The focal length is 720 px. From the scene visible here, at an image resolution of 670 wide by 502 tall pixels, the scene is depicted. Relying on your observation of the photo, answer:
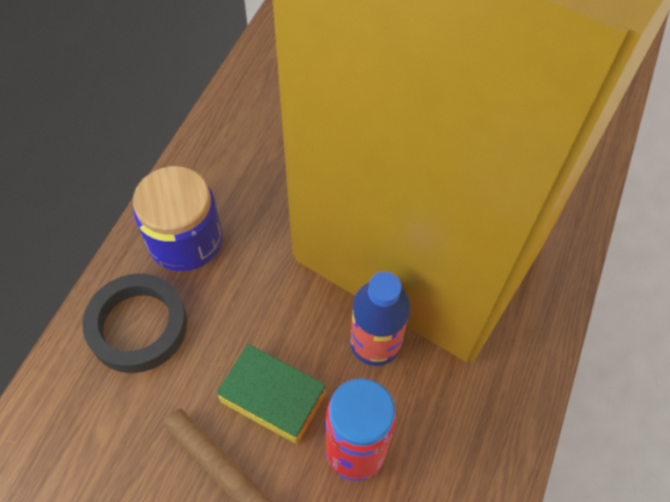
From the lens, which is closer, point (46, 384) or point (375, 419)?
point (375, 419)

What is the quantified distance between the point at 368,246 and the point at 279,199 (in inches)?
8.24

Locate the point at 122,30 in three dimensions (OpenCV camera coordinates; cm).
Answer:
(-37.7, -39.2, 127.2)

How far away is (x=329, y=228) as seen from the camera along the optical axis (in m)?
0.726

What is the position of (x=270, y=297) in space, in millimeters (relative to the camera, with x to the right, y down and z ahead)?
(-73, 53, 815)

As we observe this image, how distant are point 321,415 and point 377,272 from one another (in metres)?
0.161

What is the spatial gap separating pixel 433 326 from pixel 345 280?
11.0 cm

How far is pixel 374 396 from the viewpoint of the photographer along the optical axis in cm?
60.9

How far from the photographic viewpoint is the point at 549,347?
31.09 inches

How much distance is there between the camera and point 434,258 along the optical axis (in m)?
0.649

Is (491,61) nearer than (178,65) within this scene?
Yes

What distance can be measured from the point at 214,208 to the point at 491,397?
1.179 ft

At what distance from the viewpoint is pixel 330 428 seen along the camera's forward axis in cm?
61.5

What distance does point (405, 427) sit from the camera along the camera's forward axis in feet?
2.442

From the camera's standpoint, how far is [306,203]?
2.342 ft

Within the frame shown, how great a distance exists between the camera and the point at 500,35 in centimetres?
41.3

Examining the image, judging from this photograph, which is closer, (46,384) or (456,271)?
(456,271)

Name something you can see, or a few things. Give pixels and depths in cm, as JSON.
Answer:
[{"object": "bottle", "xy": [379, 320], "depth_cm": 68.6}, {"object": "jar", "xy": [359, 428], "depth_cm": 59.6}]
